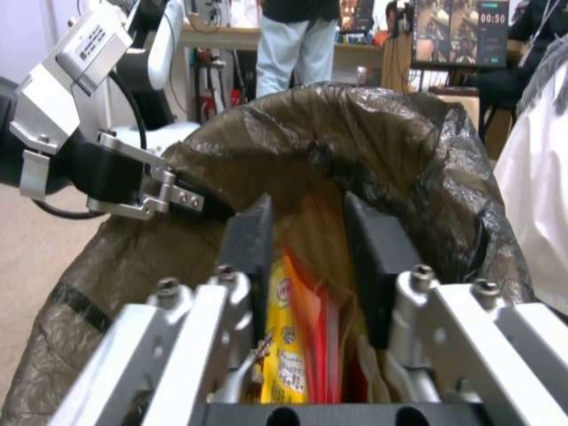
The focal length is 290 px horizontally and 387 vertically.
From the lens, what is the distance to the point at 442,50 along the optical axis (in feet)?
5.21

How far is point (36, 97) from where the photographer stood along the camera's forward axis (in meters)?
0.19

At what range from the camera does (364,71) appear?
2.60 metres

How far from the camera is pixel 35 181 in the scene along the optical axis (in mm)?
186

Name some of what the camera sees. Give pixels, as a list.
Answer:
- red scrap (311, 332)

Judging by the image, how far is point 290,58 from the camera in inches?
58.12

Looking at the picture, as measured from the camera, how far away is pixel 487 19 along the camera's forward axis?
5.111 ft
